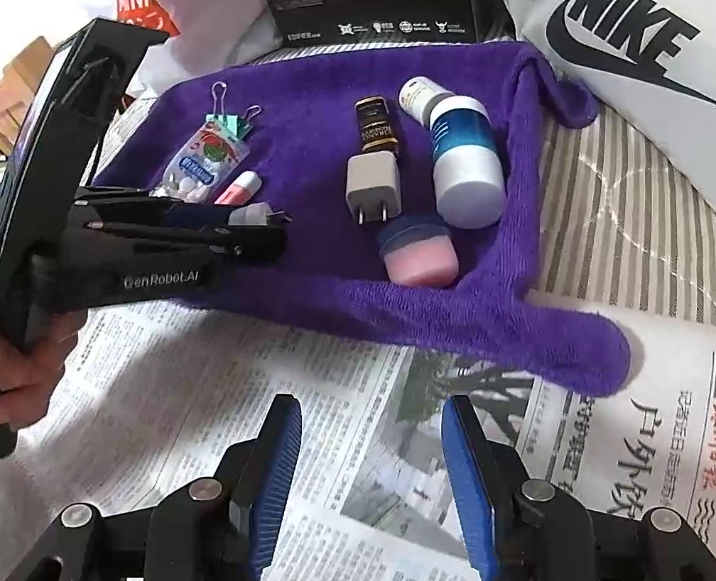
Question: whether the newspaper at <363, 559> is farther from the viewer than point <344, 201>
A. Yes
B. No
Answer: B. No

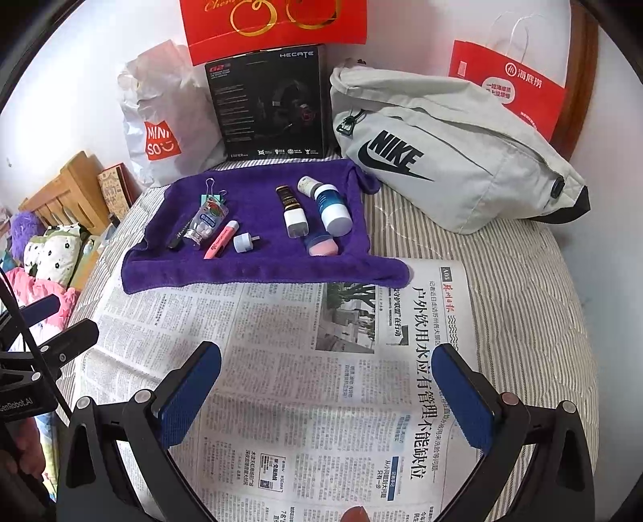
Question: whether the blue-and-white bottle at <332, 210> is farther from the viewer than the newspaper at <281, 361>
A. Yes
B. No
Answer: A. Yes

